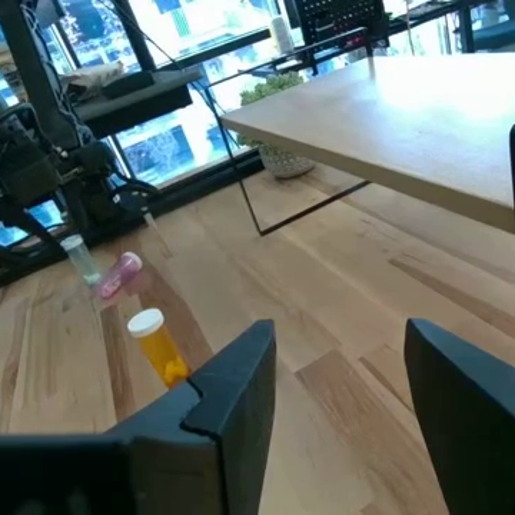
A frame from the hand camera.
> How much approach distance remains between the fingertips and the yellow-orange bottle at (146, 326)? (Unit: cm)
~20.7 centimeters
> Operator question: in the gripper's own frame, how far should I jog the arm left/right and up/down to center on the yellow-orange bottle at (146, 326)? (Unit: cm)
12.8 centimeters to the left and 11.3 centimeters down
